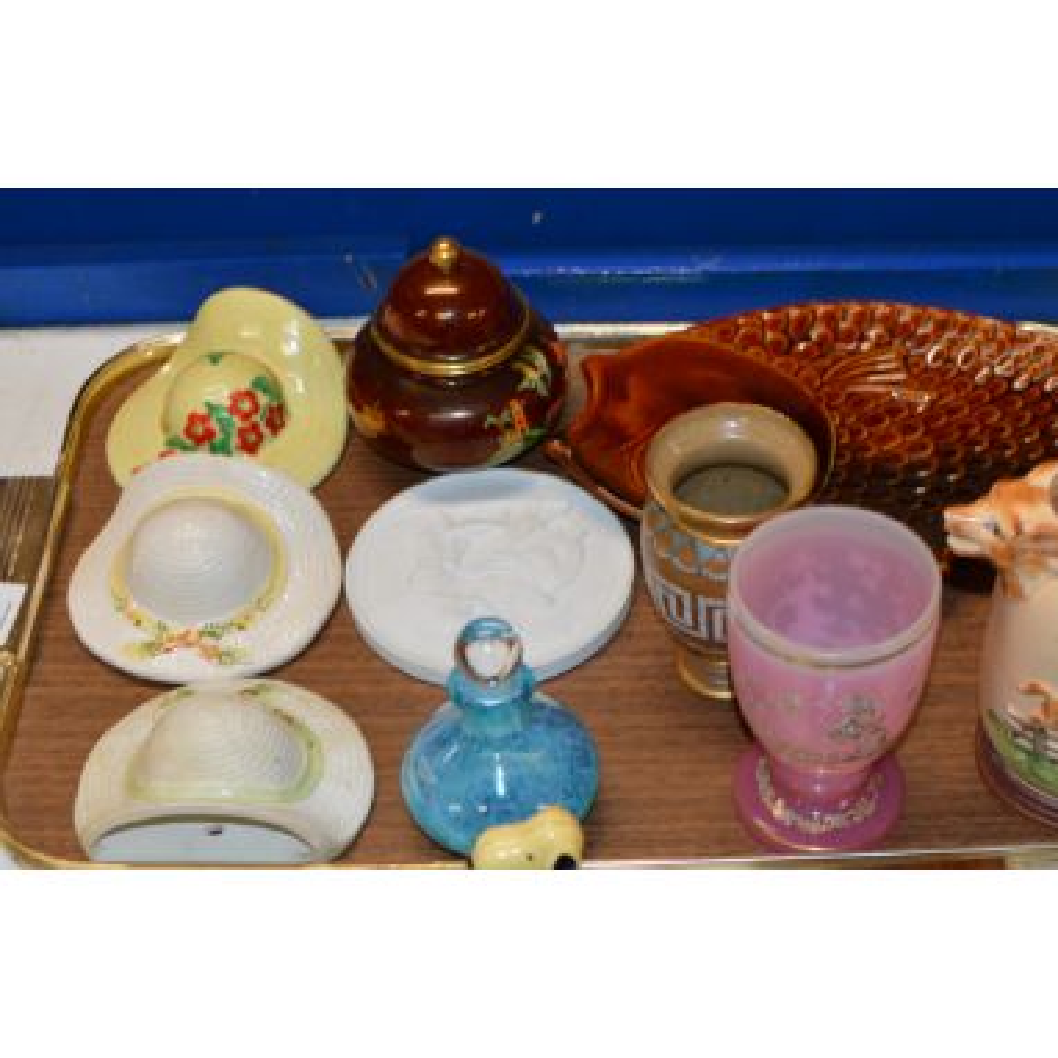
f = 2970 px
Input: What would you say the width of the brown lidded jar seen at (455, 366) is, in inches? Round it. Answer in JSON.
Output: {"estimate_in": 5}
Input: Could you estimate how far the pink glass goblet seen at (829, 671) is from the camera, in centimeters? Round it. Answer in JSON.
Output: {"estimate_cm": 128}
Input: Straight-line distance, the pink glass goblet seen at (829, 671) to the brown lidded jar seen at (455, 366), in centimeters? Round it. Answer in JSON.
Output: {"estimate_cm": 30}
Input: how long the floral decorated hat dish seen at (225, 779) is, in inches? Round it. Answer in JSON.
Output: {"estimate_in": 5}
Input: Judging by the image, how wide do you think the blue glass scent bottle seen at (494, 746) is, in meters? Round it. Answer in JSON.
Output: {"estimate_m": 0.08}
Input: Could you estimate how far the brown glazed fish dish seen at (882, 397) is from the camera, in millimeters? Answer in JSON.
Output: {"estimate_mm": 1531}
